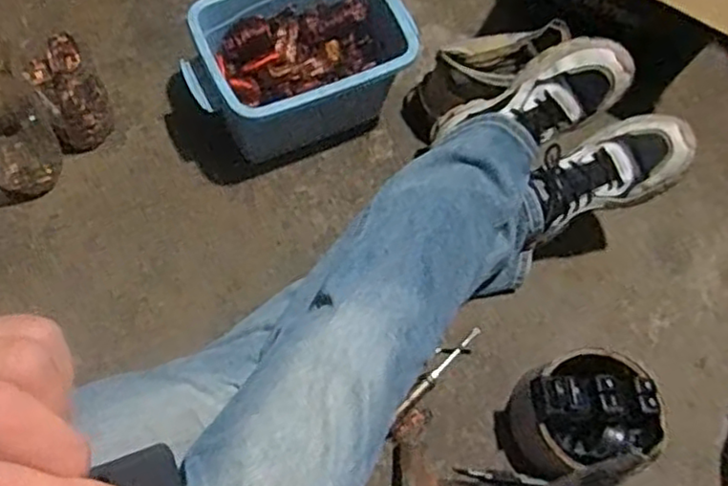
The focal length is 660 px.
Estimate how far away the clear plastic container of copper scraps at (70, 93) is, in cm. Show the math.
Edge pixels: (48, 38), (99, 147)
Actual span ≈ 16.8 cm
Apparent span = sqrt((99 - 48)^2 + (147 - 38)^2) = 120 px
Depth = focal length * actual span / apparent span = 660 * 16.8 / 120 = 92.4 cm
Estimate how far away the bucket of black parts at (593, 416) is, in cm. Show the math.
Edge pixels: (501, 416), (664, 416)
Actual span ≈ 18.6 cm
Apparent span = 664 - 501 = 163 px
Depth = focal length * actual span / apparent span = 660 * 18.6 / 163 = 75.3 cm
